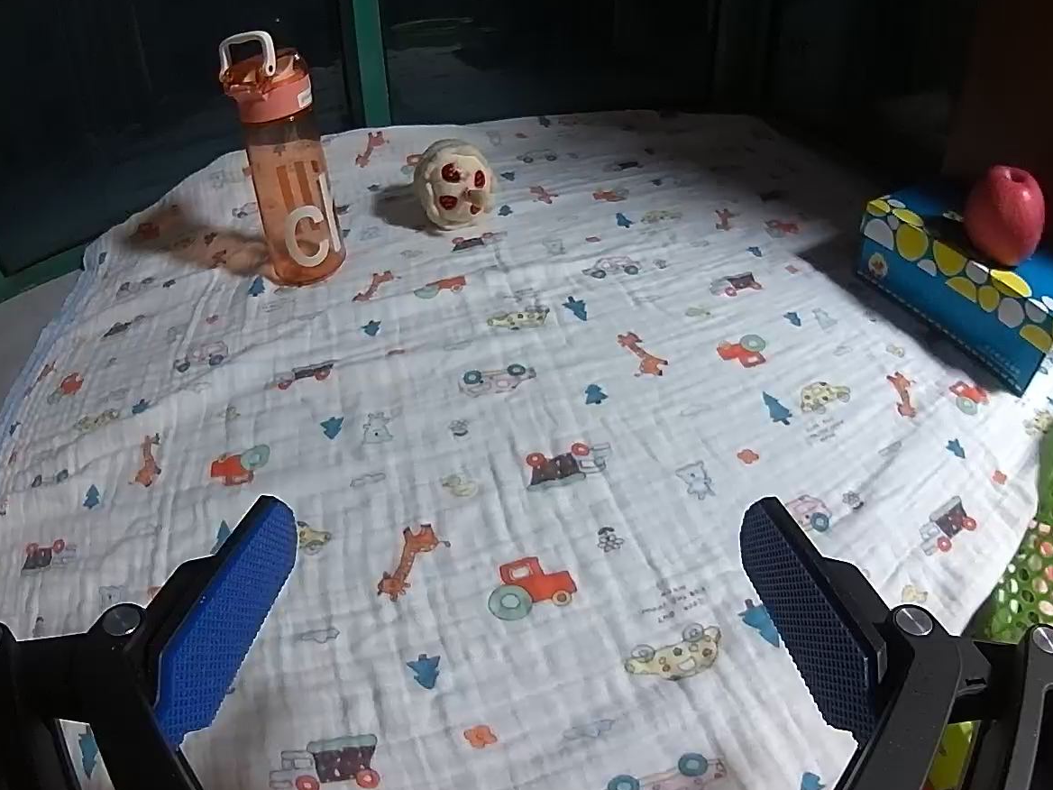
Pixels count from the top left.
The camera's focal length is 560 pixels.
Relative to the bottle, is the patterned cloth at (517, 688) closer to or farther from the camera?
closer

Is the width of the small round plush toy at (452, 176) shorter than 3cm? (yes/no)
no

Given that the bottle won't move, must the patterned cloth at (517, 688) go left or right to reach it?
left

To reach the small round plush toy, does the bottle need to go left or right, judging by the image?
right

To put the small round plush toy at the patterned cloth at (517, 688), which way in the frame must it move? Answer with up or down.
down

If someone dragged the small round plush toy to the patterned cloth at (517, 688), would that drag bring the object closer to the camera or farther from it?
closer

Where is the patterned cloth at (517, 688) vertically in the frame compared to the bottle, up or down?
down

